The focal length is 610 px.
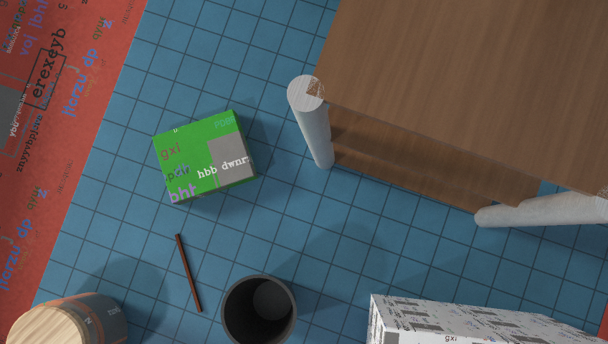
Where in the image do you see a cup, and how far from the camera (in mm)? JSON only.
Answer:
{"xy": [259, 310], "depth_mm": 612}

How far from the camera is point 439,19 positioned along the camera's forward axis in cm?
32.8

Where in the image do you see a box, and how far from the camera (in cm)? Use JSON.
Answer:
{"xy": [204, 157], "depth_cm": 60.6}

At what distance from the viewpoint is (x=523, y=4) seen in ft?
1.07

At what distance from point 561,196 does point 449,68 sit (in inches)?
4.54

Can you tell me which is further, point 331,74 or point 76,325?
point 76,325

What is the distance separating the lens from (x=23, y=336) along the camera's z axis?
20.77 inches

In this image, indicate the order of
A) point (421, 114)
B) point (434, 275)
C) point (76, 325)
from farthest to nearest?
point (434, 275), point (76, 325), point (421, 114)

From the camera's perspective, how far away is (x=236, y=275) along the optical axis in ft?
2.04

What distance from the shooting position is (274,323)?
1.957ft

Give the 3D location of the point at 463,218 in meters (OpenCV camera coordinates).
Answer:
(0.160, 0.046, 0.611)

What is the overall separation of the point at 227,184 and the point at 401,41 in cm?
31.3

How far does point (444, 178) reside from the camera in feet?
1.52

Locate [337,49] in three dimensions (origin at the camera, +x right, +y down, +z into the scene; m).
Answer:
(0.018, -0.067, 0.331)

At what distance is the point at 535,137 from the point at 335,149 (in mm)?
313

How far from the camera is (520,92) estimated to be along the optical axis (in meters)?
0.32

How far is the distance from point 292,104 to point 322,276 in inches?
12.60

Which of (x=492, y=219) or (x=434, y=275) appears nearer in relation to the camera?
(x=492, y=219)

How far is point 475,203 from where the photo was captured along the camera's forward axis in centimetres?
60.3
